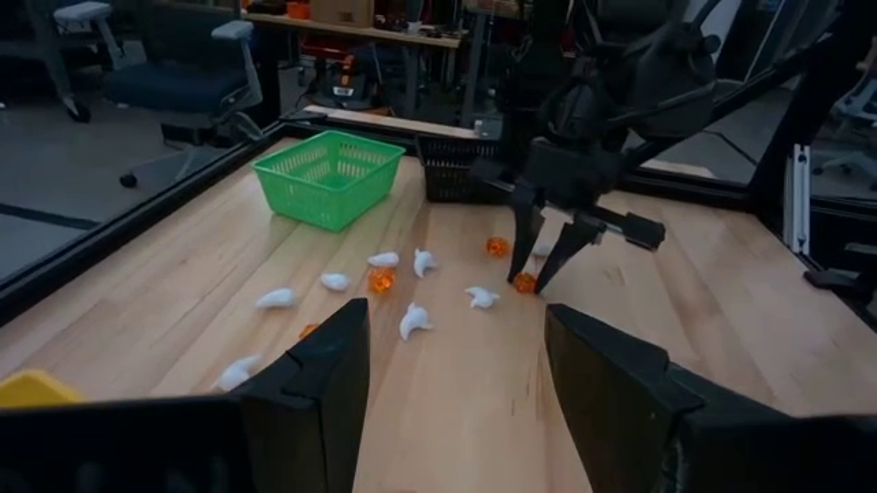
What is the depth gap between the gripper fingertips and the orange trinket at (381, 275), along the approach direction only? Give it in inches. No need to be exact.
Roughly 11 in.

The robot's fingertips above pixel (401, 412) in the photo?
Yes.

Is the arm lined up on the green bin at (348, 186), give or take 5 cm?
no

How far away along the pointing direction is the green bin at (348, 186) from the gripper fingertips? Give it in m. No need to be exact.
0.35 m ahead.

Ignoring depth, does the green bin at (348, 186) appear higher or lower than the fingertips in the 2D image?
The green bin at (348, 186) is higher in the 2D image.

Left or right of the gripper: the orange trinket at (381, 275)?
Left for the orange trinket at (381, 275).

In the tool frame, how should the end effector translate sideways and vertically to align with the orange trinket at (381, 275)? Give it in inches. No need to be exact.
Shift 3 in left and 4 in down.

